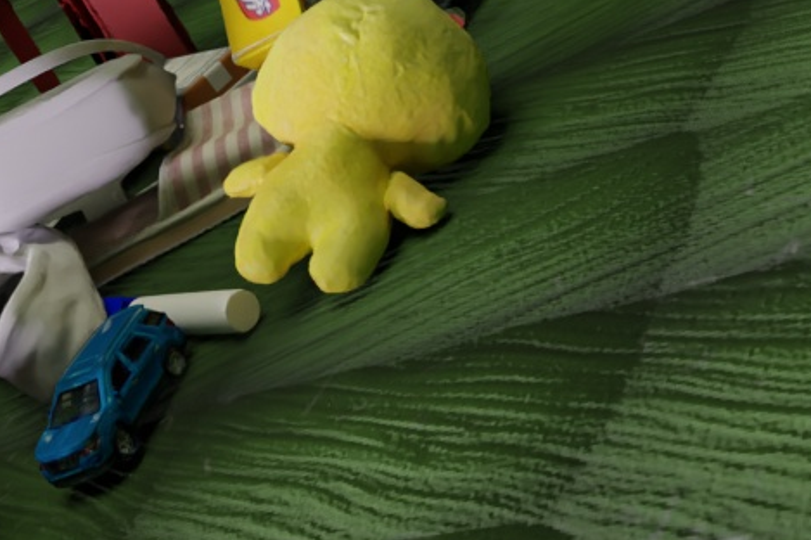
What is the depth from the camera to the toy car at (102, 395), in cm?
83.5
